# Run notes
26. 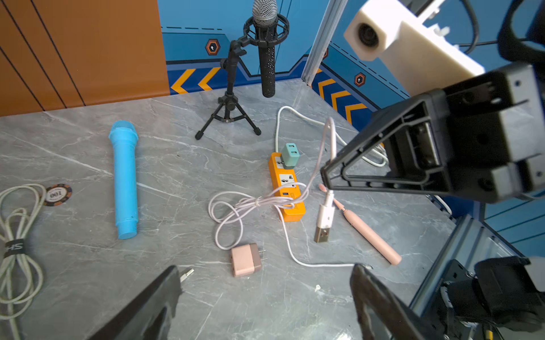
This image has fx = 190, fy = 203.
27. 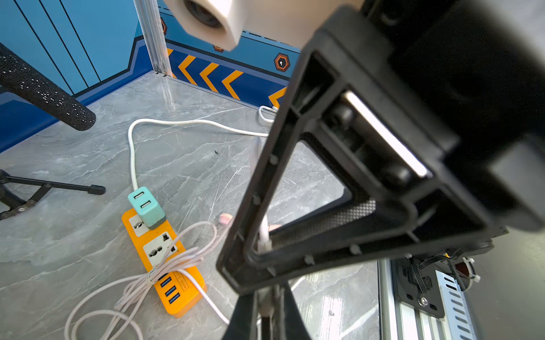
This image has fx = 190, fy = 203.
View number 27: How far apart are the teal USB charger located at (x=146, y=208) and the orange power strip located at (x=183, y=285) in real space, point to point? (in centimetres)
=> Around 10.5 centimeters.
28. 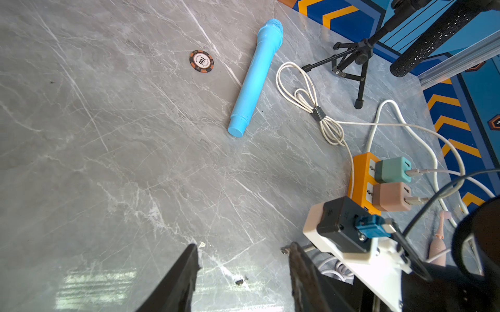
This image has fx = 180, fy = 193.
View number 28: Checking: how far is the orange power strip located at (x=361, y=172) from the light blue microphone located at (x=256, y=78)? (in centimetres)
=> Around 26.0 centimeters.
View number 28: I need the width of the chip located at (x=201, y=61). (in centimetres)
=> Around 4.1 centimeters.
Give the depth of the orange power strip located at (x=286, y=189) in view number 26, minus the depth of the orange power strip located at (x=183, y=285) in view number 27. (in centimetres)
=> 17.8 centimeters.
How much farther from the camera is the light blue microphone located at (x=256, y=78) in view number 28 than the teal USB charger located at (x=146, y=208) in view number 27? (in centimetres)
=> 3.8 centimeters.
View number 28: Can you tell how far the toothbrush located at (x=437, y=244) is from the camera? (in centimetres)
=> Around 38.0 centimeters.
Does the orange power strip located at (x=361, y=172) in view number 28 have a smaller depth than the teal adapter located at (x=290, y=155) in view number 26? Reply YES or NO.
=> YES.
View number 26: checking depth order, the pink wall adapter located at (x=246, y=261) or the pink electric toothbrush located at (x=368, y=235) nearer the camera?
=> The pink wall adapter.
